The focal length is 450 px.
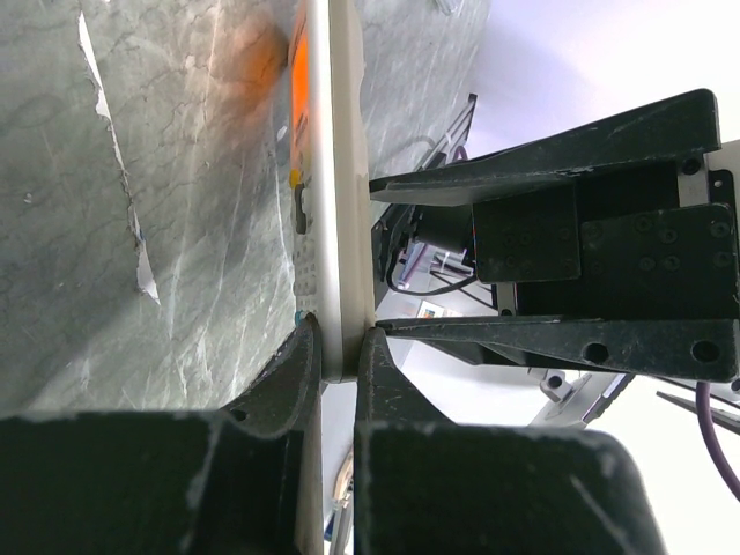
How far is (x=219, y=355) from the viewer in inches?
8.31

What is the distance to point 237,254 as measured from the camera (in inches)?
7.74

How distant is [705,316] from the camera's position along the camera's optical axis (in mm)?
158

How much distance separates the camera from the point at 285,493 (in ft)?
0.18

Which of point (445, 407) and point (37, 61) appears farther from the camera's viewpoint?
point (445, 407)

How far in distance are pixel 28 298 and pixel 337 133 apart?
94mm

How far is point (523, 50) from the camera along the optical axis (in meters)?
0.62

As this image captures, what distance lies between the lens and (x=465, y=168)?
163 millimetres

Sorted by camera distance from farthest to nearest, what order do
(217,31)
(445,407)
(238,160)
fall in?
1. (445,407)
2. (238,160)
3. (217,31)

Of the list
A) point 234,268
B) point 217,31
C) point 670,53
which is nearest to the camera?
point 217,31

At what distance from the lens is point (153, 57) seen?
0.12m

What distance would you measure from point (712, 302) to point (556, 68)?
0.57 meters

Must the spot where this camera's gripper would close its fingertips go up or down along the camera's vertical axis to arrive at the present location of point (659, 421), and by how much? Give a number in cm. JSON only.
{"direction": "down", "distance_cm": 28.2}

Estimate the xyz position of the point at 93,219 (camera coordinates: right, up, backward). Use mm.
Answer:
(-74, 16, -120)

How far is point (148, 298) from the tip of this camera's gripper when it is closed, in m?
0.07

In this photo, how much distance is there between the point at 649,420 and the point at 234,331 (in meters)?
1.03

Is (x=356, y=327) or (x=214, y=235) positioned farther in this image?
(x=214, y=235)

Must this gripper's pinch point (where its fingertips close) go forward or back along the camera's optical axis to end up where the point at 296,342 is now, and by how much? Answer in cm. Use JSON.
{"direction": "back", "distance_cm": 2.9}

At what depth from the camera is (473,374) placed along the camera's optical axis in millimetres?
1186

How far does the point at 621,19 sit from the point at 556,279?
0.54 metres

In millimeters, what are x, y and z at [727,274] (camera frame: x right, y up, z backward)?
(124, 2, -154)

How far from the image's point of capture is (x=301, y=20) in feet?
0.48

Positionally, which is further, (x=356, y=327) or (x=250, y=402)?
(x=356, y=327)

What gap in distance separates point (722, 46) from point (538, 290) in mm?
555

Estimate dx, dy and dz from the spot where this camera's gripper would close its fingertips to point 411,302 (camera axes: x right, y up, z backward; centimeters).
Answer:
(7.9, -2.0, -62.9)

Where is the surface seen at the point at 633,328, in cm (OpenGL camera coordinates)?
(9.3, -1.7, -15.8)
